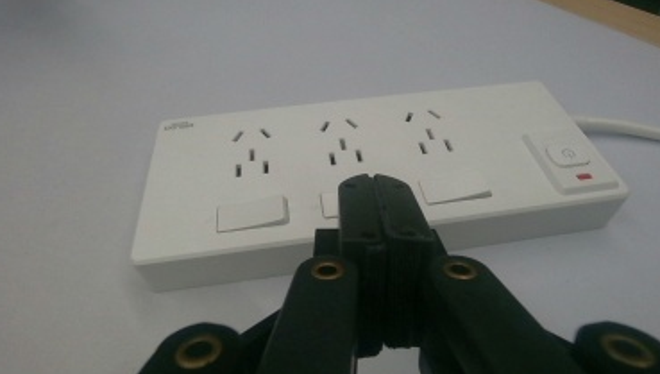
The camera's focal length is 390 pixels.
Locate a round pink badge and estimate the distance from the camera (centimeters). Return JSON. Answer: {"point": null, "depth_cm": null}
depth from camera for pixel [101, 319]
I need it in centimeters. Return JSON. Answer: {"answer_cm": 16.4}
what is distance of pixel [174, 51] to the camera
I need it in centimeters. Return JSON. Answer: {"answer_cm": 29.2}
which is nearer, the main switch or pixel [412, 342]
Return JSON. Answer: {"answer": "pixel [412, 342]"}
